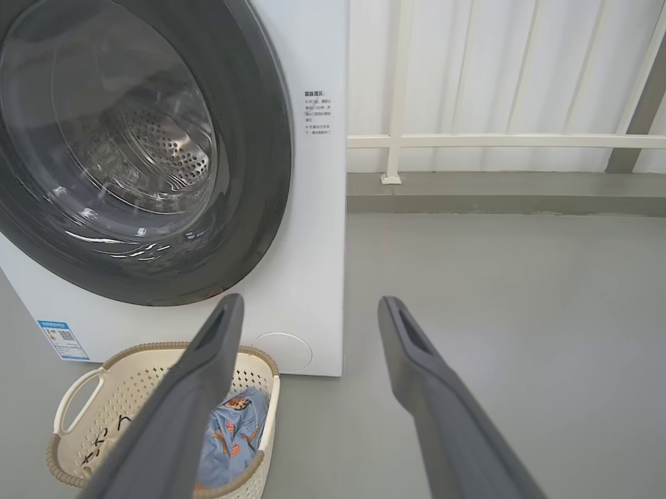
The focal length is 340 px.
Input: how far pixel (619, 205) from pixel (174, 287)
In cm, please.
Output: About 133.2cm
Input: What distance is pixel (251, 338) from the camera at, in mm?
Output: About 563mm
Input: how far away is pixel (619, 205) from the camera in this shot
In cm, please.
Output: About 115.7cm
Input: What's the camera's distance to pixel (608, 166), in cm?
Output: About 131.9cm
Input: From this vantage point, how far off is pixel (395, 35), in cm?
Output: About 106.3cm
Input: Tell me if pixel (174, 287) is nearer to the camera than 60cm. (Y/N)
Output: Y
